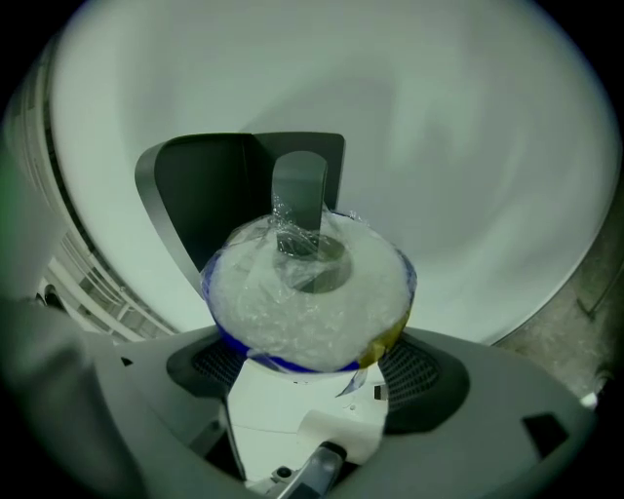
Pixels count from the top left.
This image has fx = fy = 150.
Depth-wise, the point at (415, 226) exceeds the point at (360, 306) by 74 millimetres.
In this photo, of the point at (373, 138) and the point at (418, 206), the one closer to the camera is the point at (373, 138).
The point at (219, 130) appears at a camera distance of 98 millimetres.
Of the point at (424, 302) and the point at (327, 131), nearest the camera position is the point at (327, 131).
